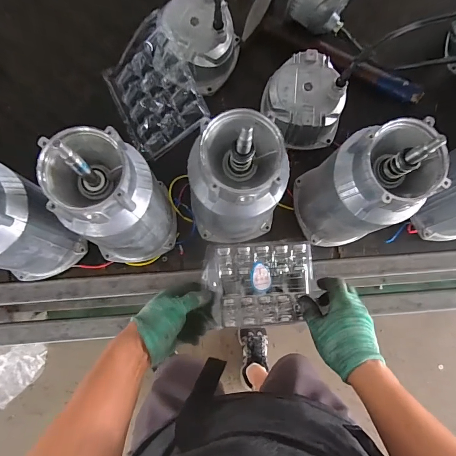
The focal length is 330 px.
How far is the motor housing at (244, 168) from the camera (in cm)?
42.5
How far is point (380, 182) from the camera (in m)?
0.402
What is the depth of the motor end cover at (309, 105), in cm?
53.1
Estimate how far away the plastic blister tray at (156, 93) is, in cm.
52.5
